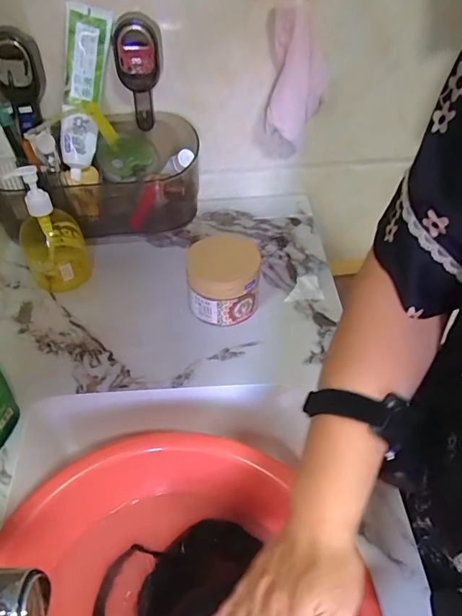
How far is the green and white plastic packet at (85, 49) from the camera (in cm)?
58.4
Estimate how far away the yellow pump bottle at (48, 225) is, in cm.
60.5
